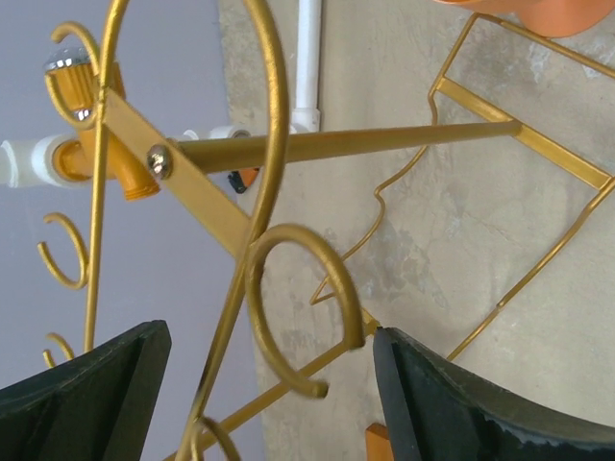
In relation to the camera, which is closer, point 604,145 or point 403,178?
point 604,145

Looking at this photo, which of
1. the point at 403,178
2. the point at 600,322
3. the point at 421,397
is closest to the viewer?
the point at 421,397

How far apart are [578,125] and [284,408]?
0.56 metres

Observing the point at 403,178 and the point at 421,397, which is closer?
the point at 421,397

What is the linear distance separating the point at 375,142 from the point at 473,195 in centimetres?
20.6

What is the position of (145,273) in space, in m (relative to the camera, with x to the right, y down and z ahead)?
(-0.223, 0.059, 0.554)

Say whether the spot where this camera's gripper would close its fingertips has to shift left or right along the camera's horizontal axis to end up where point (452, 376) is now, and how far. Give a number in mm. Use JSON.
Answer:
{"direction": "right", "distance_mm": 44}

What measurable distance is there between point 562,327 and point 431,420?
330 mm

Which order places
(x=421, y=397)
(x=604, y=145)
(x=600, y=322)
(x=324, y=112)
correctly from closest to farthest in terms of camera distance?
(x=421, y=397) → (x=604, y=145) → (x=600, y=322) → (x=324, y=112)

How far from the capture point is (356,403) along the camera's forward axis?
548 mm

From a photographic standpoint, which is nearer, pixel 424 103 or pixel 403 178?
pixel 424 103

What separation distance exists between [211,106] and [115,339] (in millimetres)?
538

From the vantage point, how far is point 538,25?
12.73 inches

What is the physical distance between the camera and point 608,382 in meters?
0.34

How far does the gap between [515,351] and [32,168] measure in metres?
0.43

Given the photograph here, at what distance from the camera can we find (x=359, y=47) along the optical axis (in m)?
0.43

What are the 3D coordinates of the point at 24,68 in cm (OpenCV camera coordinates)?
(-30.2, -17.2, 42.3)

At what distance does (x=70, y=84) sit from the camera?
203 mm

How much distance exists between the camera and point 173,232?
1.895 feet

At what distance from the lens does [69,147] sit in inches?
10.53

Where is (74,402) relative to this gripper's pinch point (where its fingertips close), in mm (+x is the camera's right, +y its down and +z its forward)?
(-34, 11, -63)

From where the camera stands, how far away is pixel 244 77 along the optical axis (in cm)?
56.1

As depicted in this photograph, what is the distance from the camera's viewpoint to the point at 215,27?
0.58m

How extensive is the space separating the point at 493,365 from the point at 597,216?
17.0 cm

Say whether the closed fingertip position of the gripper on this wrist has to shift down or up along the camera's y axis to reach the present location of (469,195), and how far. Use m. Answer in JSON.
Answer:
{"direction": "up", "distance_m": 0.058}

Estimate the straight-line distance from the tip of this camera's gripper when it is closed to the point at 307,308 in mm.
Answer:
437

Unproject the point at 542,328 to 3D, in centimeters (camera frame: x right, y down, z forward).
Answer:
(20.6, 8.7, 37.0)
